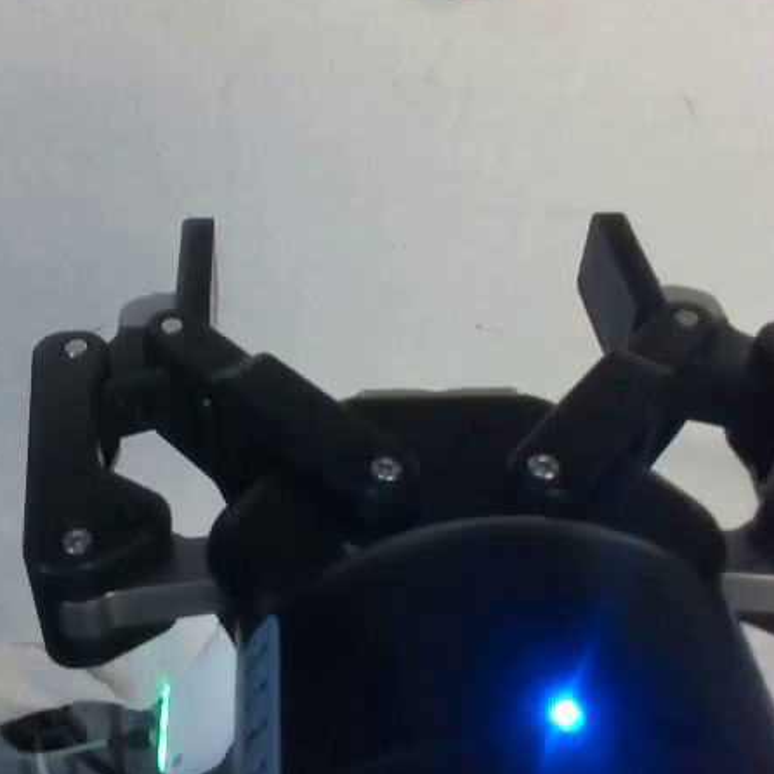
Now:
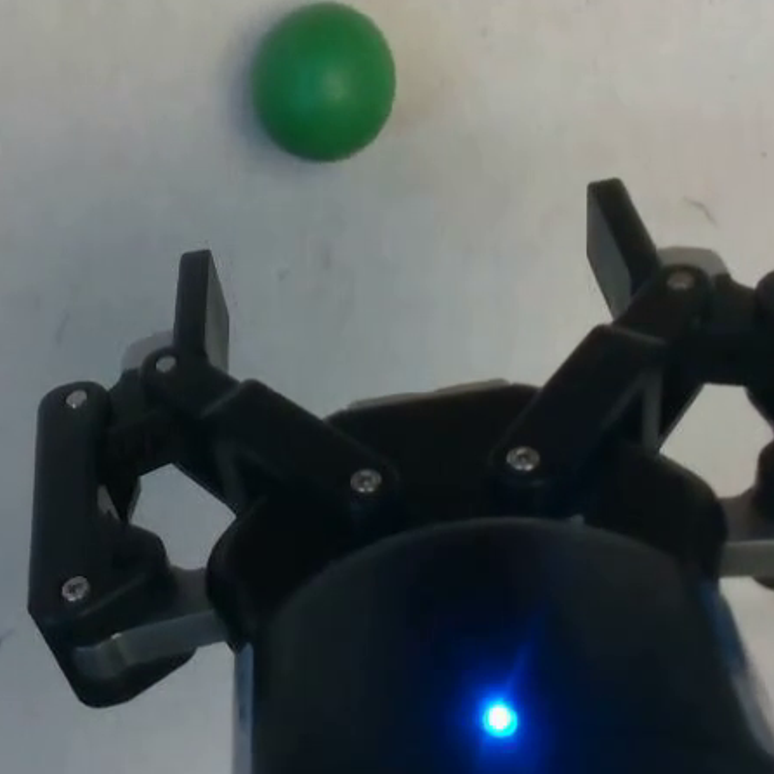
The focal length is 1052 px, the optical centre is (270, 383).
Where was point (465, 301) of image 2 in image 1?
[517, 134]
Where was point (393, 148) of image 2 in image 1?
[504, 3]
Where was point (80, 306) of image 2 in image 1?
[250, 68]
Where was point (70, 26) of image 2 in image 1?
out of view
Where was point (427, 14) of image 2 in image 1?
out of view
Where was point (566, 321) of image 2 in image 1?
[579, 168]
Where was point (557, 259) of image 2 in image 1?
[587, 117]
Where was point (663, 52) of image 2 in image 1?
out of view
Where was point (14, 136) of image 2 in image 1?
out of view
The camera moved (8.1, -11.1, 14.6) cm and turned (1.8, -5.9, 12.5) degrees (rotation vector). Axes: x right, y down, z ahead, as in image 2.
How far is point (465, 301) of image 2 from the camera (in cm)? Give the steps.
Same point in image 1: (517, 134)
Lens distortion: small
Corrected for the turn = (517, 134) rotated by (-1.8, 5.9, -12.5) degrees = (573, 102)
Shift in y = 102 - 301 = -199 px
Pixels from centre = 102 - 383 = -281 px
Depth = (focal length * move down - pixels from centre * move ahead) / shift = (1052 * (-11.1) - (-281) * 14.6) / (-199) = (-11677.2 - (-4102.6)) / (-199) = -7574.6 / (-199) = 38.1 cm
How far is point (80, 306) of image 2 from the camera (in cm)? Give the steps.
Same point in image 1: (250, 68)
Lens distortion: small
Corrected for the turn = (250, 68) rotated by (-1.8, 5.9, -12.5) degrees = (294, 103)
Shift in x = 294 - 80 = 214 px
Pixels from centre = 294 - 270 = 24 px
Depth = (focal length * move right - pixels from centre * move ahead) / shift = (1052 * 8.1 - 24 * 14.6) / 214 = (8521.2 - 350.4) / 214 = 8170.8 / 214 = 38.2 cm
